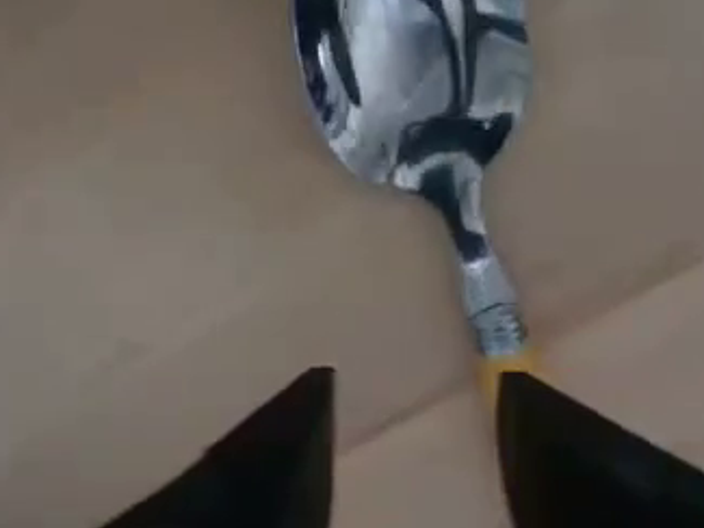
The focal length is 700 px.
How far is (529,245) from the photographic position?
6.37 inches

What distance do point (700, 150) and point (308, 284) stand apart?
3.65 inches

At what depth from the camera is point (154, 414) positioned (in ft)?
0.569

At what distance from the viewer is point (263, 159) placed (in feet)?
0.487

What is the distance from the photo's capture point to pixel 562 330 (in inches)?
6.79

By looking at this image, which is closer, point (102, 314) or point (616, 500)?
point (616, 500)

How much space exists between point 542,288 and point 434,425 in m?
0.046

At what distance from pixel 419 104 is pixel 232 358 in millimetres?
75

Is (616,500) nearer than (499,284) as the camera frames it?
Yes

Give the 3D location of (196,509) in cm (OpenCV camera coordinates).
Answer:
(-1.4, 2.2, 6.1)

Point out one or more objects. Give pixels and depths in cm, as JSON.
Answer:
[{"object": "spoon", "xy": [416, 48], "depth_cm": 13.3}]

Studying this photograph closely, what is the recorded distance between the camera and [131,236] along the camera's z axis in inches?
6.04

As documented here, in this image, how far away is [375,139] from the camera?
0.141m

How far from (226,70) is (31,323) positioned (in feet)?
0.242

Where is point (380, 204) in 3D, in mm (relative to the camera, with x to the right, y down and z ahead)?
(6, -13, 155)

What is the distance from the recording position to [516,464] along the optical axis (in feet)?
0.304

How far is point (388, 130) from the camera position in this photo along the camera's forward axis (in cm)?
14.1
